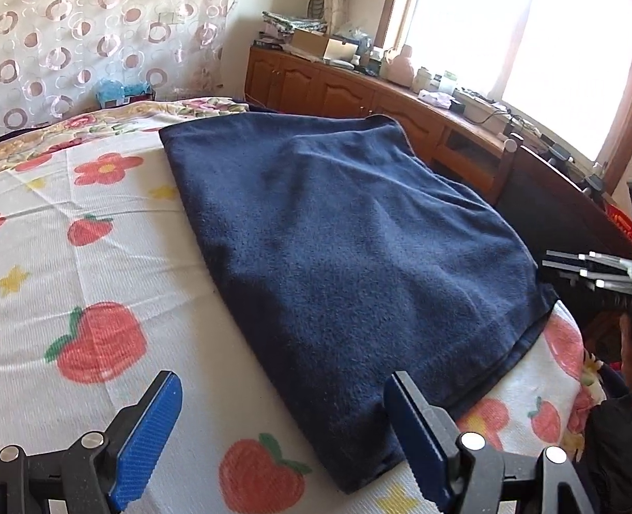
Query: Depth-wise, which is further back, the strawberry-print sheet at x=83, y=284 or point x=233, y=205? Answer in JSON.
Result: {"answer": "point x=233, y=205"}
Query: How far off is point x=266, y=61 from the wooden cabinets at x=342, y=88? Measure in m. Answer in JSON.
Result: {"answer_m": 0.672}
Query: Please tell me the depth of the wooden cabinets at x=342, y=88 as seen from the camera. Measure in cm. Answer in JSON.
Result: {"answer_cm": 141.6}
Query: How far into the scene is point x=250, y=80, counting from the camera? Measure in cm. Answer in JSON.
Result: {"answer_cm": 190.7}
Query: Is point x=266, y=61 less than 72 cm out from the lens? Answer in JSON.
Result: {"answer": false}
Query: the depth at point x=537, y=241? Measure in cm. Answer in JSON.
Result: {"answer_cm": 60.7}
